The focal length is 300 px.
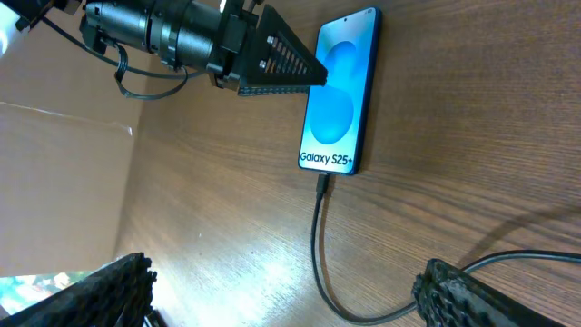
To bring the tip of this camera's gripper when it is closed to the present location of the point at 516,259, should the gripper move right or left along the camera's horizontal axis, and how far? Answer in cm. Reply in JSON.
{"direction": "right", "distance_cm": 14.0}

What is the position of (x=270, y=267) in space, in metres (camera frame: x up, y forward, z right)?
(-0.121, 0.338, -0.020)

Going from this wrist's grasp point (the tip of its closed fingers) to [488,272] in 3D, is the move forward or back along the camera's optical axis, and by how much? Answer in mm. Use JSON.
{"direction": "forward", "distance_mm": 92}

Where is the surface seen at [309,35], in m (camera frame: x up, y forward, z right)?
(0.148, 0.345, 0.025)

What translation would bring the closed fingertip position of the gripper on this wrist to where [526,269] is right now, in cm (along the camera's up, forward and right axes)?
(-2.9, 7.9, 14.2)

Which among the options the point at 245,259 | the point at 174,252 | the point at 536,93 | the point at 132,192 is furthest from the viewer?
the point at 132,192

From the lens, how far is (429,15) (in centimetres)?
24.0

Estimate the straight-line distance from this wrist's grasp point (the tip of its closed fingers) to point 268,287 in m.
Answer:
0.27

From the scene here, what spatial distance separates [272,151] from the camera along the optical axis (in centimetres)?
36.5

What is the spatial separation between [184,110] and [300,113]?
0.34 meters

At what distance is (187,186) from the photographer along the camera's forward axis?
1.733ft

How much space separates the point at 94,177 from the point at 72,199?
0.07 meters

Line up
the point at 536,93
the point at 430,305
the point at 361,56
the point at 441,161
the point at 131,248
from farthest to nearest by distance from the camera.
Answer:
the point at 131,248
the point at 361,56
the point at 441,161
the point at 536,93
the point at 430,305

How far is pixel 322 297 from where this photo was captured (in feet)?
0.91

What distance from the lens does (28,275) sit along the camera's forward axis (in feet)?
2.30

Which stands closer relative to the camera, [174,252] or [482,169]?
[482,169]

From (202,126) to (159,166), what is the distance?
0.20 m

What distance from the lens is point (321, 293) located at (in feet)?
0.91

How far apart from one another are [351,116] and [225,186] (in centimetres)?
23.3

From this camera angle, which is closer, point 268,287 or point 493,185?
point 493,185

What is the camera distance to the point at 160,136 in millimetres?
668

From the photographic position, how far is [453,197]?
0.683 ft

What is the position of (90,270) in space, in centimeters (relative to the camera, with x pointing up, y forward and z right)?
(-29.1, 78.8, -53.4)

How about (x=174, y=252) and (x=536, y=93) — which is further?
(x=174, y=252)

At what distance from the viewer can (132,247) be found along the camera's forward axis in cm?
70.5

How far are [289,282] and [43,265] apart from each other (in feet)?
2.42

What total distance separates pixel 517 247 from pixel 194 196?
44.1cm
